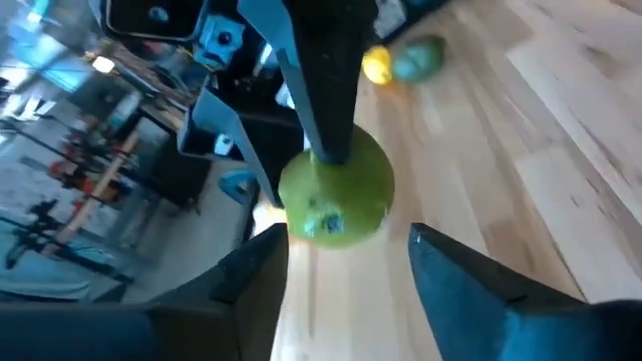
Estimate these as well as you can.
Query: If I nudge the lemon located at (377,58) horizontally to increase its separation from the gripper, does it move left or right?
Result: right
Query: Which of the lemon or the dull green fruit located at (335,196) could the wrist camera touch with a shorter straight move?
Result: the dull green fruit
